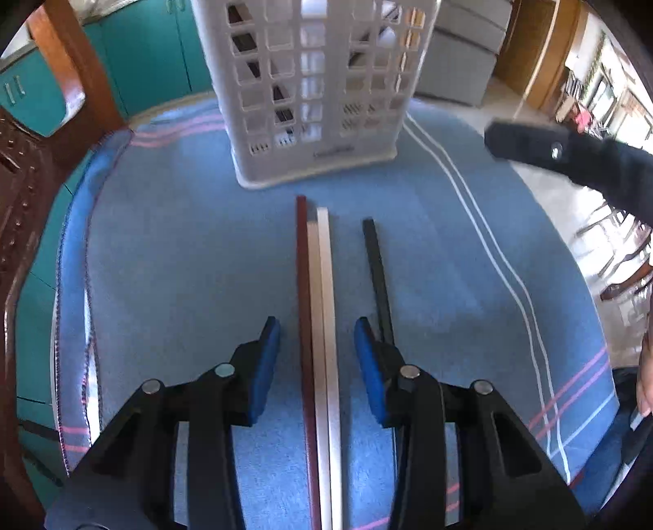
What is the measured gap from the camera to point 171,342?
116 millimetres

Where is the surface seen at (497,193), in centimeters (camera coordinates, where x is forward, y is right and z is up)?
(17.1, 15.7, 6.2)

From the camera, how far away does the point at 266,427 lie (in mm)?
102

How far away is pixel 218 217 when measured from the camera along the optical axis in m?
0.158

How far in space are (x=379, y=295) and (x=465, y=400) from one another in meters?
0.076

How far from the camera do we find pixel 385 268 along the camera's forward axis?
14.3 cm

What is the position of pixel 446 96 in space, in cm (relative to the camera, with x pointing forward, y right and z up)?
(118.0, 82.9, 107.9)

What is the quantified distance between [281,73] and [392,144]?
110 mm

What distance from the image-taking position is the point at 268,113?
0.407ft

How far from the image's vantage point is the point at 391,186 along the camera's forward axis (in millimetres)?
174

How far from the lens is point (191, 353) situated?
0.115 metres

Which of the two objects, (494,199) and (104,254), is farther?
(494,199)

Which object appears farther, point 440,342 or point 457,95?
point 457,95

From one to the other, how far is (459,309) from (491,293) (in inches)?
1.20

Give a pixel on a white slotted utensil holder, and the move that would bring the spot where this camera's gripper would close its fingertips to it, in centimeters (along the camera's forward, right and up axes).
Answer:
(314, 135), offset (2.0, -0.1, 12.0)

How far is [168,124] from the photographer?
7.68 inches

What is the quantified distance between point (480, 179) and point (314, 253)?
16.4cm

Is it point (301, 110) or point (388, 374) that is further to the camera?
point (301, 110)
